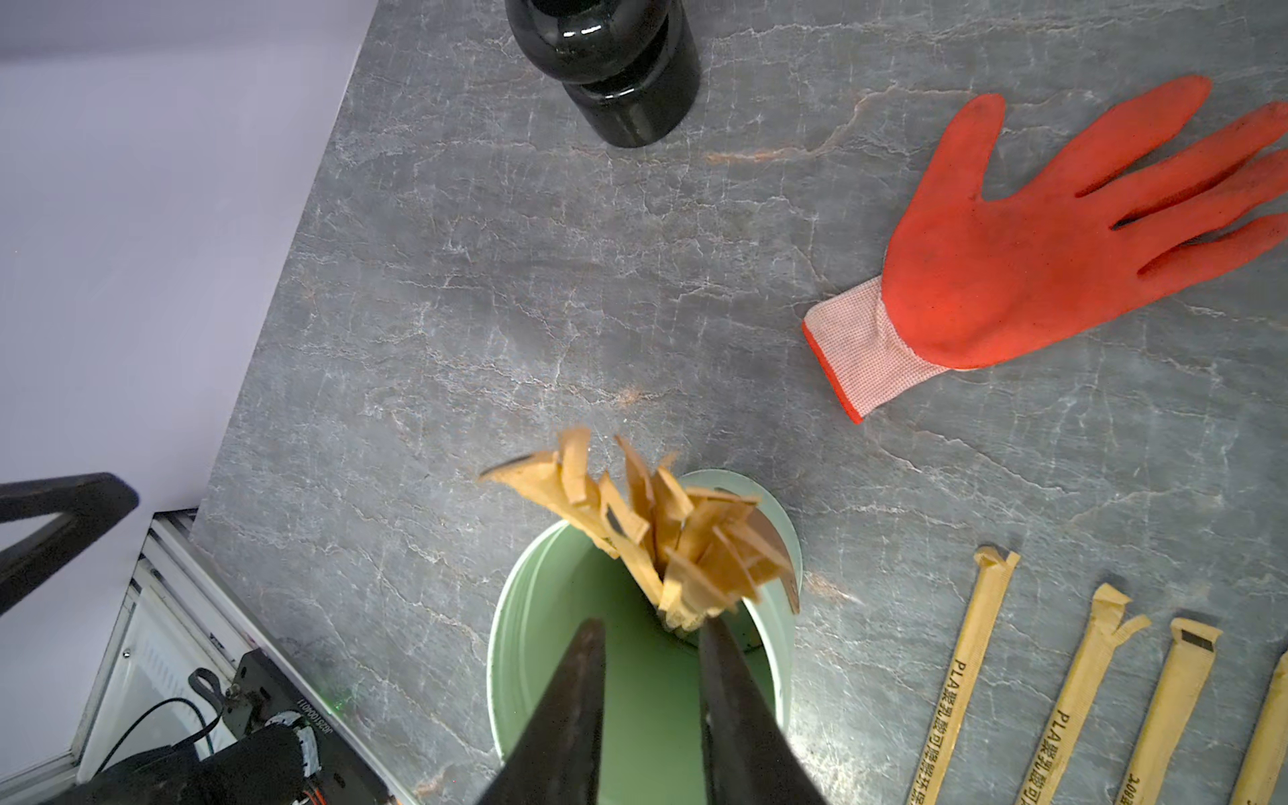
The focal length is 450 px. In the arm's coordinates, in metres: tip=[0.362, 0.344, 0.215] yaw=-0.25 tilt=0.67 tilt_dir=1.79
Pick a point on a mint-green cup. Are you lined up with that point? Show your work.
Mint-green cup: at (565, 585)
Going straight down, the gripper lands at: (758, 519)
Gap right in the image ≈ -0.071 m
Gap up in the image ≈ -0.016 m
Image right, in the arm's axes = (cos(yaw), sin(yaw)) = (cos(-0.25), sin(-0.25)) = (0.969, -0.247)
Image up, in the arm's axes = (-sin(yaw), cos(yaw)) = (0.247, 0.969)
Move = gap right * image right + gap up * image up = -0.071 * (0.969, -0.247) + (-0.016) * (0.247, 0.969) = (-0.073, 0.002) m
Target = tip + move = (0.362, 0.344) + (-0.073, 0.002) = (0.289, 0.346) m
Distance to move = sqrt((-0.073)^2 + 0.002^2) = 0.073 m
Lined up (within 0.02 m)? 0.073 >= 0.02, so no
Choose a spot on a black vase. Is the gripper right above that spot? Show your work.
Black vase: at (619, 51)
Going straight down, the gripper lands at: (758, 519)
Gap right in the image ≈ -0.059 m
Gap up in the image ≈ 0.242 m
Image right, in the arm's axes = (cos(yaw), sin(yaw)) = (cos(-0.25), sin(-0.25)) = (0.969, -0.247)
Image up, in the arm's axes = (-sin(yaw), cos(yaw)) = (0.247, 0.969)
Move = gap right * image right + gap up * image up = -0.059 * (0.969, -0.247) + 0.242 * (0.247, 0.969) = (0.003, 0.249) m
Target = tip + move = (0.362, 0.344) + (0.003, 0.249) = (0.365, 0.593) m
Distance to move = sqrt(0.003^2 + 0.249^2) = 0.249 m
Lined up (within 0.02 m)? 0.249 >= 0.02, so no
